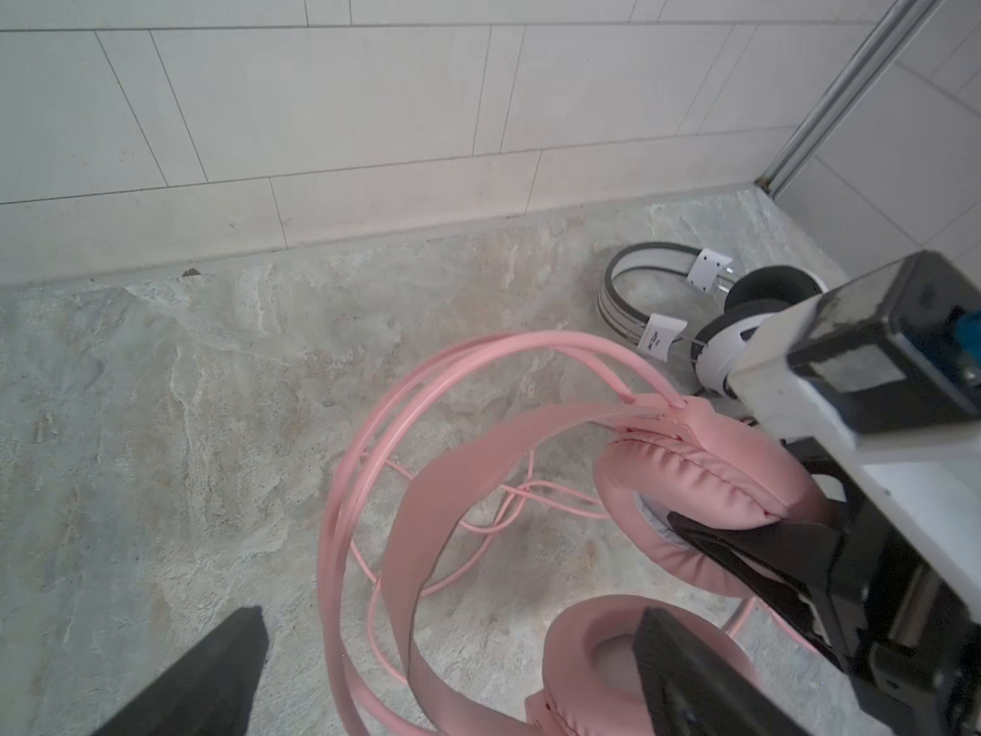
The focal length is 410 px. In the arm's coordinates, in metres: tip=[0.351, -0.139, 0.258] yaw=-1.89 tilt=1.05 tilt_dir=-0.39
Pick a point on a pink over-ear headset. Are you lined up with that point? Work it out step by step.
Pink over-ear headset: at (687, 461)
Going straight down, the gripper lands at: (407, 664)
Offset right in the picture ≈ 0.109 m
Offset up in the picture ≈ 0.061 m
Picture right, in the arm's axes = (cos(yaw), sin(yaw)) = (cos(-1.89), sin(-1.89)) = (-0.314, -0.949)
Picture up, in the arm's axes = (-sin(yaw), cos(yaw)) = (0.949, -0.314)
Move = offset right × picture right + offset up × picture up = 0.109 × (-0.314, -0.949) + 0.061 × (0.949, -0.314) = (0.024, -0.123) m
Target = tip + move = (0.351, -0.139) + (0.024, -0.123) = (0.375, -0.262) m
Distance to move = √(0.024² + (-0.123)²) = 0.125 m
Lined up (within 0.02 m)? 0.125 ≥ 0.02, so no
